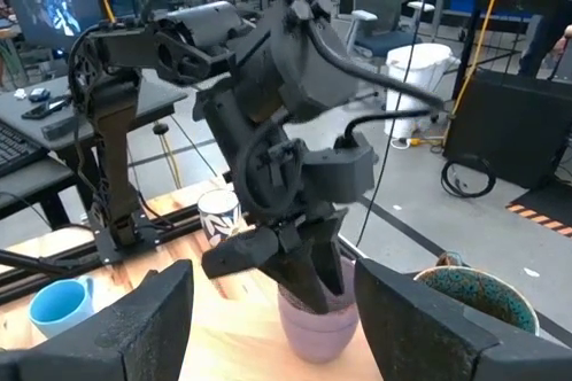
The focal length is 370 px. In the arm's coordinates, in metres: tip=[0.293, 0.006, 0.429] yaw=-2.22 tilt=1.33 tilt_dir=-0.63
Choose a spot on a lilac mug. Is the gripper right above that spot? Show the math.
Lilac mug: at (315, 319)
Where the gripper would land: below the image
Offset right in the image ≈ 0.036 m
Offset up in the image ≈ 0.144 m
Image right, in the arm's axes = (cos(yaw), sin(yaw)) = (cos(-2.22), sin(-2.22)) = (-0.605, -0.797)
Image up, in the arm's axes = (-sin(yaw), cos(yaw)) = (0.797, -0.605)
Move = offset right × image right + offset up × image up = 0.036 × (-0.605, -0.797) + 0.144 × (0.797, -0.605) = (0.093, -0.116) m
Target = tip + move = (0.293, 0.006) + (0.093, -0.116) = (0.386, -0.110) m
Length of the move = √(0.093² + (-0.116)²) = 0.149 m
Lined up (within 0.02 m)? 0.149 ≥ 0.02, so no
